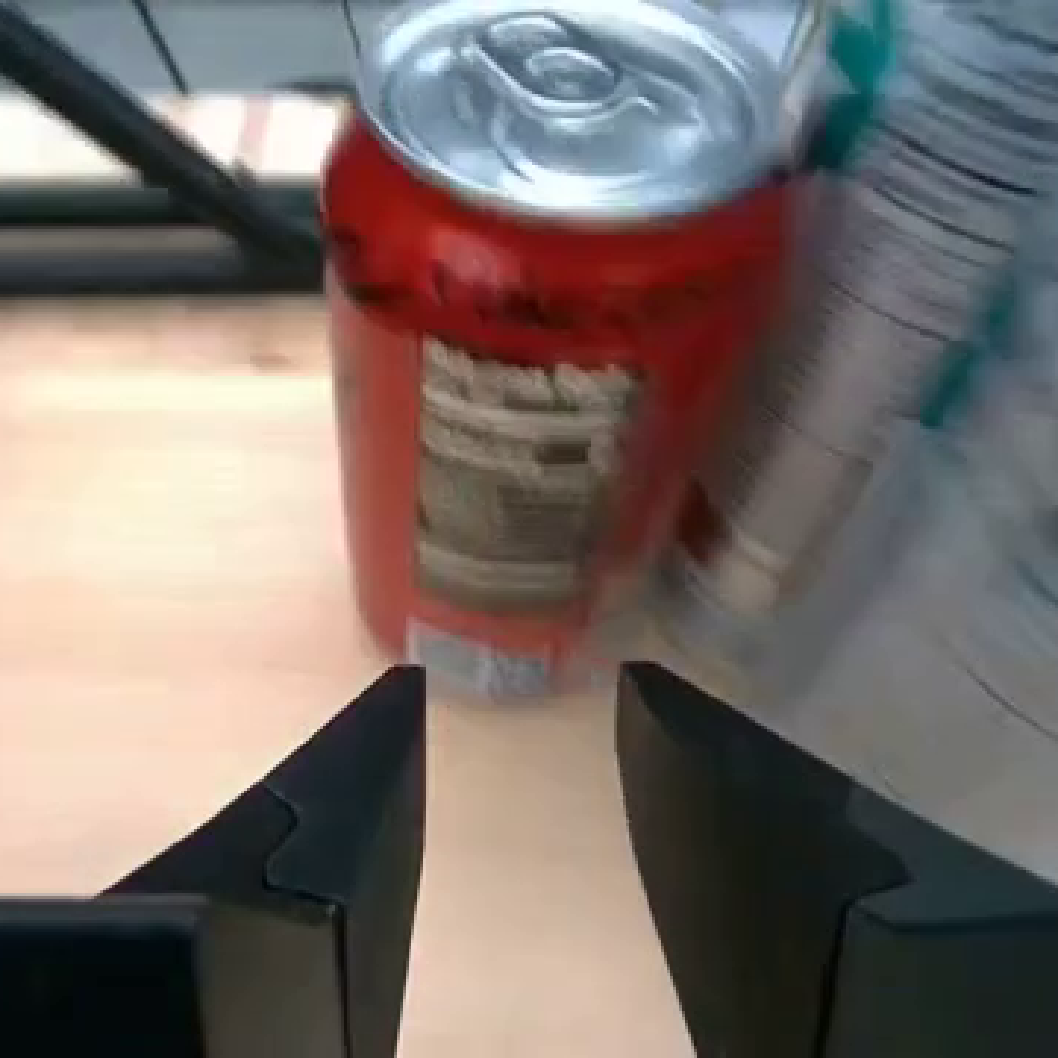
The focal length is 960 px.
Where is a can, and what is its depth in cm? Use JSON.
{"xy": [556, 189], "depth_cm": 11.2}
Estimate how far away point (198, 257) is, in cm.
48.1
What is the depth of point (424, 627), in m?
0.184
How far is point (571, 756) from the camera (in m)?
0.206
